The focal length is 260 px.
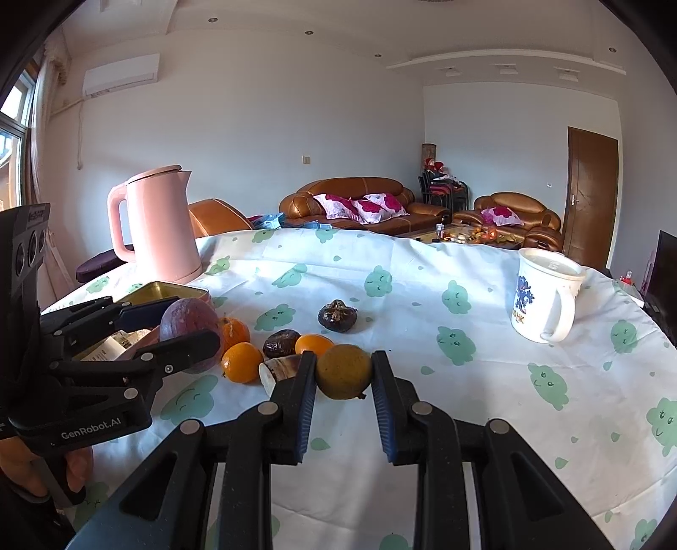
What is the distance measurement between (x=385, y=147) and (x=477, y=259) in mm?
3824

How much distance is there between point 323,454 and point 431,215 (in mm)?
3392

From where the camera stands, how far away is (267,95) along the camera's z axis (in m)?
2.18

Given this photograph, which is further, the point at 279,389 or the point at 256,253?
the point at 256,253

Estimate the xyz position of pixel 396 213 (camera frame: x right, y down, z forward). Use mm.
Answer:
(659, -935, 2973)

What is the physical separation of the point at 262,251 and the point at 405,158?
13.665 feet

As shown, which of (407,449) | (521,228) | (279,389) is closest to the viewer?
(407,449)

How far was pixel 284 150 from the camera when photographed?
2576 mm

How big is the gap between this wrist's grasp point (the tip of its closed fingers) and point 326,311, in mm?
167

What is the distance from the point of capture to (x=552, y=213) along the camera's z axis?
2578mm

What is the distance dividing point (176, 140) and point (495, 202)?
4051mm

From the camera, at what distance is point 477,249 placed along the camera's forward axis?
0.39 meters

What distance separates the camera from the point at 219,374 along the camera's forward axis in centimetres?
22.7

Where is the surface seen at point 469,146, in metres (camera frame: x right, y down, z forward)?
(2.117, -2.407, 3.436)

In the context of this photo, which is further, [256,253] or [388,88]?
[388,88]

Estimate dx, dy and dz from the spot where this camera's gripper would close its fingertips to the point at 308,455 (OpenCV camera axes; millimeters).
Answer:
(-25, 78, 26)

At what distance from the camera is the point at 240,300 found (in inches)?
14.54

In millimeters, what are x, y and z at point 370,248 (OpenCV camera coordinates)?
(49, -71, 431)

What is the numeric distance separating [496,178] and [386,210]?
2162 millimetres

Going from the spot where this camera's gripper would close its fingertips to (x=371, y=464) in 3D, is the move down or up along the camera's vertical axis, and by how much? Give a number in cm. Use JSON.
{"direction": "down", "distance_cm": 8.1}

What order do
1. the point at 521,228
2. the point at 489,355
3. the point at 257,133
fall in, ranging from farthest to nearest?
the point at 521,228 → the point at 257,133 → the point at 489,355

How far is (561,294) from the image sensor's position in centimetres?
20.3

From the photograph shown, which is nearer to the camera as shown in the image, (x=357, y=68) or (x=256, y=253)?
(x=256, y=253)

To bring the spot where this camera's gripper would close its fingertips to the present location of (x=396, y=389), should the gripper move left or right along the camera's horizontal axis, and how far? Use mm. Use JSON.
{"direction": "right", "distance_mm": 18}

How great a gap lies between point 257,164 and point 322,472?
2.88 metres

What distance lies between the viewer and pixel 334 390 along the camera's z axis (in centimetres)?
10.1

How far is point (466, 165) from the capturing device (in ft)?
11.87
